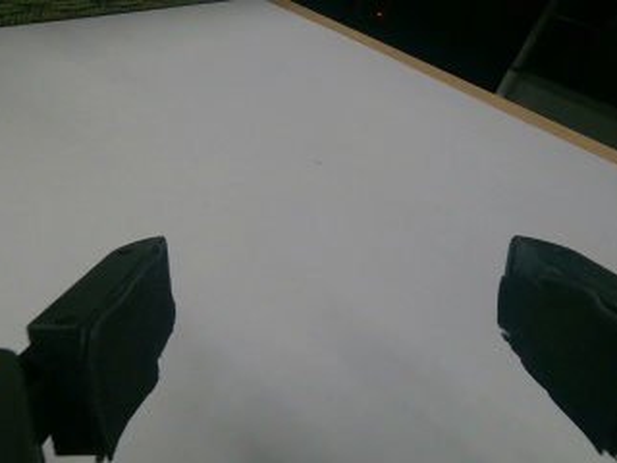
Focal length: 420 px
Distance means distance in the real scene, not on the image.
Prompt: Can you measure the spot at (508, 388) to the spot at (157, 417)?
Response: 5.5 inches

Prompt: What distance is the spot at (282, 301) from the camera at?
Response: 7.2 inches

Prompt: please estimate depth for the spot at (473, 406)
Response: 6.6 inches

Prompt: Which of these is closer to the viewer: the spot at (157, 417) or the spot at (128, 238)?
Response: the spot at (157, 417)

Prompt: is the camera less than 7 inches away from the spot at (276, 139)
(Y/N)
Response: N

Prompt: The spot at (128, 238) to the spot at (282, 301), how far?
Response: 3.0 inches

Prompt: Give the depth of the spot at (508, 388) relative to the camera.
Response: 7.0 inches

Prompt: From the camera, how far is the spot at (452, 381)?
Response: 6.9 inches

